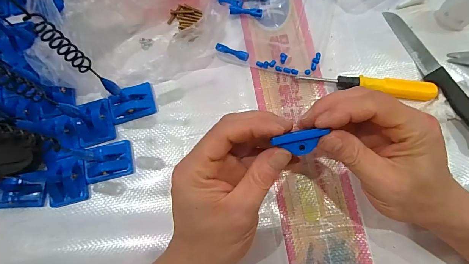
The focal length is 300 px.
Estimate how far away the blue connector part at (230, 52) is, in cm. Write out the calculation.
Endpoints: (215, 46), (248, 58)
Actual size ≈ 3.8 cm
Size in the image = sqrt((248 - 215)^2 + (58 - 46)^2) = 35 px
Distance from the camera = focal length * actual size / size in the image = 300 * 3.8 / 35 = 32.6 cm
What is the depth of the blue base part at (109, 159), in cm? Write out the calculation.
Endpoints: (84, 167), (132, 156)
Actual size ≈ 4.7 cm
Size in the image = sqrt((132 - 84)^2 + (167 - 156)^2) = 49 px
Distance from the camera = focal length * actual size / size in the image = 300 * 4.7 / 49 = 28.8 cm
